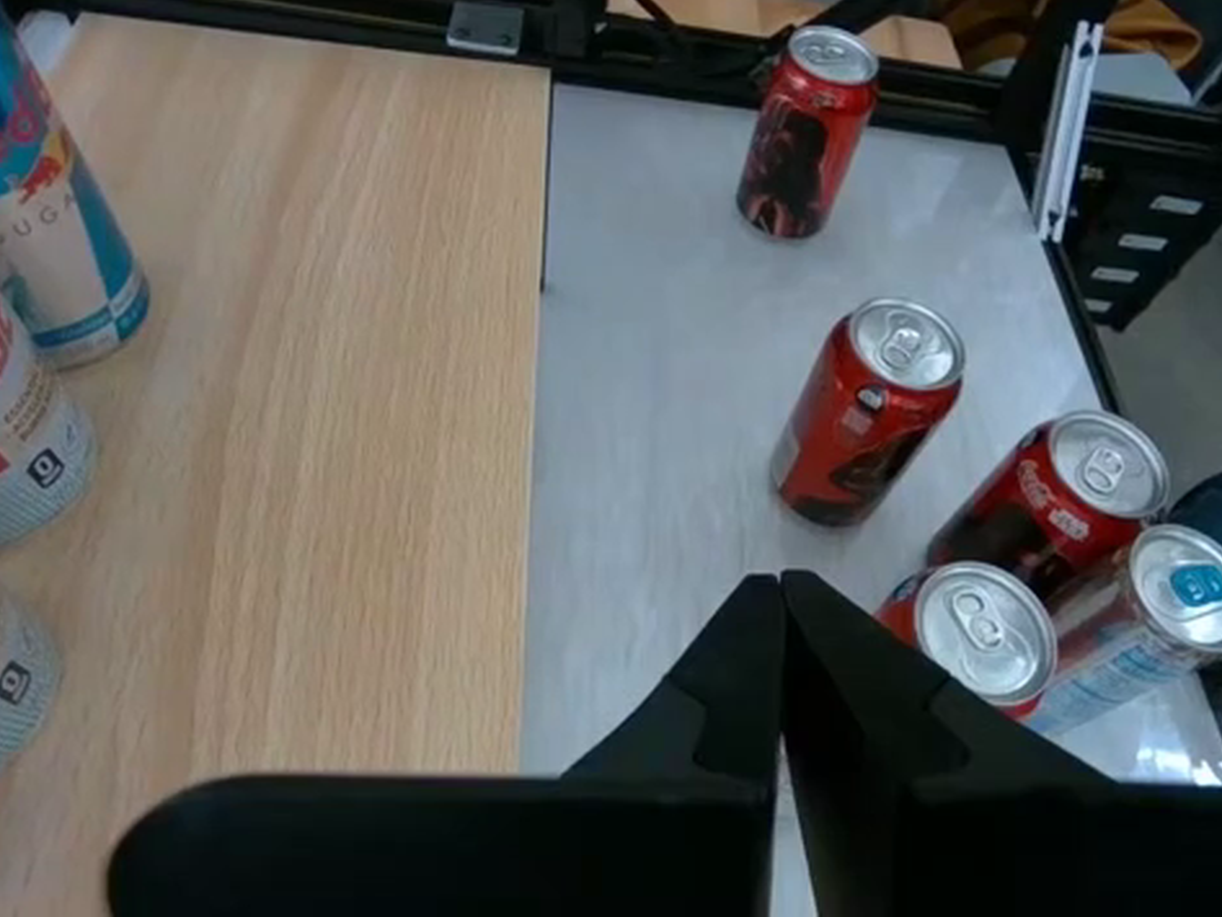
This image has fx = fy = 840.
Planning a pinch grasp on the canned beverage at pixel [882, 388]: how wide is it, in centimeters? Approximately 5.9 centimeters.
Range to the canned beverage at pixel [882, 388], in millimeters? Approximately 360 millimeters.
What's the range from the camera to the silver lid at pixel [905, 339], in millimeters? Approximately 372 millimeters.
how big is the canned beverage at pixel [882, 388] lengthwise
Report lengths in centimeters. Approximately 12.1 centimeters.
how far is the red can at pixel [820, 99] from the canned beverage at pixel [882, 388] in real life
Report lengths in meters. Approximately 0.222 meters.
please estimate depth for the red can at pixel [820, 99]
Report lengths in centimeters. Approximately 48.8 centimeters.
